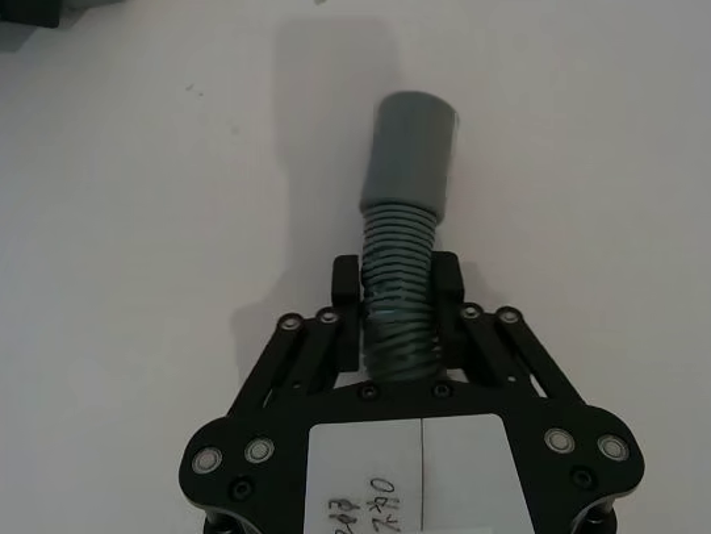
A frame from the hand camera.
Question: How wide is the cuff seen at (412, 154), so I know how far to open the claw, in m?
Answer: That'd be about 0.026 metres.

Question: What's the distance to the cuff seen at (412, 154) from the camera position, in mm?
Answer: The cuff seen at (412, 154) sits about 163 millimetres away.

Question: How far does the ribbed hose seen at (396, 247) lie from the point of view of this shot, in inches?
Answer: It's roughly 6.2 inches from the lens.

